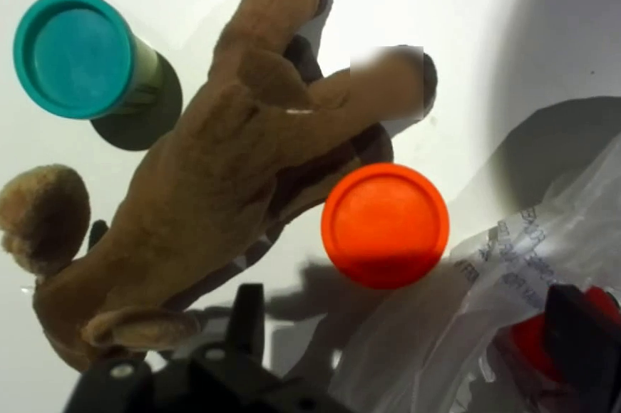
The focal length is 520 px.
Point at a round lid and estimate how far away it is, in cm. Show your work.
Position in the image: (386, 225)
Edges: (321, 226), (449, 226)
Apparent size = 449 − 321 = 128 px
Physical size ≈ 5.1 cm
Depth = focal length × physical size ÷ apparent size = 520 × 5.1 ÷ 128 = 20.7 cm
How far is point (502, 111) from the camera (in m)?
0.253
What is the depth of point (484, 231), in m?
0.246
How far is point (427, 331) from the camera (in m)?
0.222
